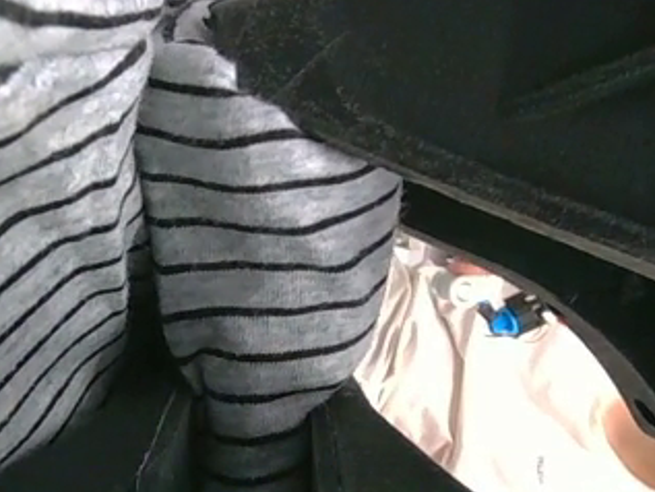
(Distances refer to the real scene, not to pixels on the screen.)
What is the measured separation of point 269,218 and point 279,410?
26 mm

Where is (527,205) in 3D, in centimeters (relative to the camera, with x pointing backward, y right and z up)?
(-9.7, 2.4, 0.5)

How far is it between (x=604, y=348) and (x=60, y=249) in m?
0.12

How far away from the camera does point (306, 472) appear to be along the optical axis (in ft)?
0.27

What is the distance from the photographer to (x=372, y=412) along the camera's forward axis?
102mm

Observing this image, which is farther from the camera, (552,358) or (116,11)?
(552,358)

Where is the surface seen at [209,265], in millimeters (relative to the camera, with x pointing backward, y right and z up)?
(-105, -15, -3)

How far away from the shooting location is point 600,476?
1119mm

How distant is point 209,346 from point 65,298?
2.1 cm

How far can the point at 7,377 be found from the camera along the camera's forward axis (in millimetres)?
87

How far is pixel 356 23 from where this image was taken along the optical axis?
9.6 cm

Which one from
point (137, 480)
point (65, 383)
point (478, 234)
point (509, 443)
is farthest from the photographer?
point (509, 443)

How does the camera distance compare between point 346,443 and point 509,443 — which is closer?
point 346,443

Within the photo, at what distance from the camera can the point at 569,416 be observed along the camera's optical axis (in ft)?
3.72

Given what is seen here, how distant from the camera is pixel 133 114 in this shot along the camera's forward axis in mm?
98

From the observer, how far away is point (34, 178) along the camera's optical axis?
84 mm

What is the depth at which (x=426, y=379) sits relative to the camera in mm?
1129

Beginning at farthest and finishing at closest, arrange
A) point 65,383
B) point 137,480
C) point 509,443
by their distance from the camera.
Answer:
point 509,443, point 65,383, point 137,480

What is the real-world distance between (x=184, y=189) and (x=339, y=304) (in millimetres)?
25

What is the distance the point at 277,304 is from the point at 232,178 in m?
0.02

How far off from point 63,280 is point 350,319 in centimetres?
3.8

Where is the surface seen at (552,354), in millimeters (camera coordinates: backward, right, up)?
(-1160, 318, -154)

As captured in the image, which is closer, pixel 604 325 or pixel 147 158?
pixel 147 158
